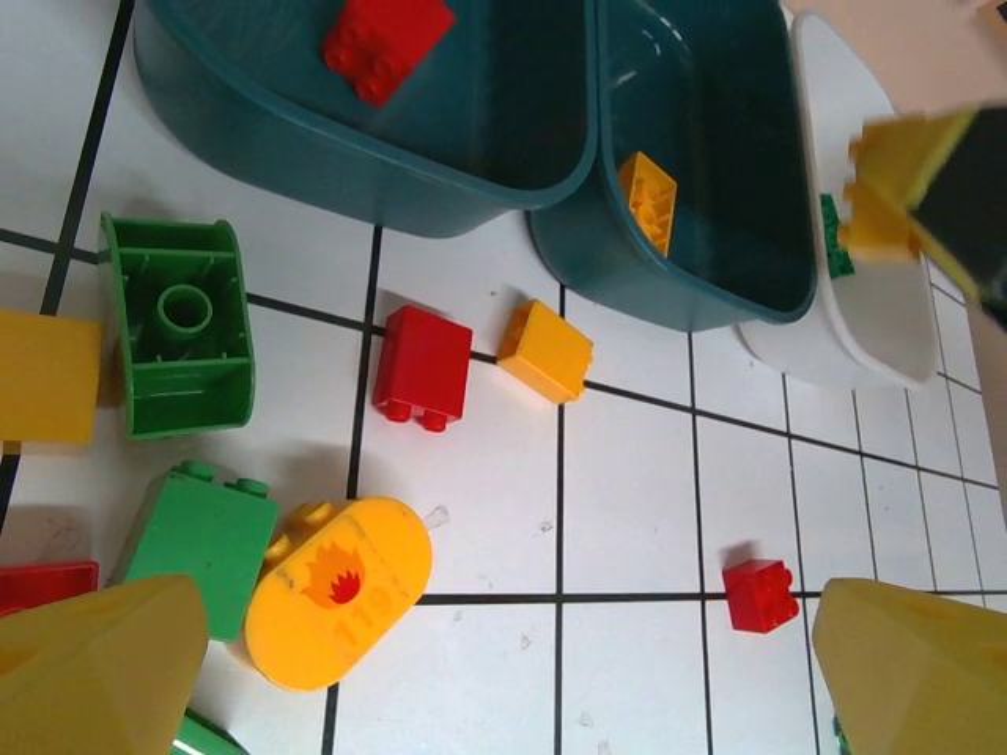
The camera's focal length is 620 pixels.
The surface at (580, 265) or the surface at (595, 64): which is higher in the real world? the surface at (595, 64)
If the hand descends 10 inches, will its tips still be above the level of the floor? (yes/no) no
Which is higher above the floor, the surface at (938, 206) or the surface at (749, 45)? the surface at (938, 206)
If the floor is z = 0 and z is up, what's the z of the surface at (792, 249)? 2.2 inches
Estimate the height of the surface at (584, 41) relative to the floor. 2.6 inches
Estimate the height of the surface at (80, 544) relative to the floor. 0.0 inches
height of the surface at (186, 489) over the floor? 1.2 inches
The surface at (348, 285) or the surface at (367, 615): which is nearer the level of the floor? the surface at (348, 285)
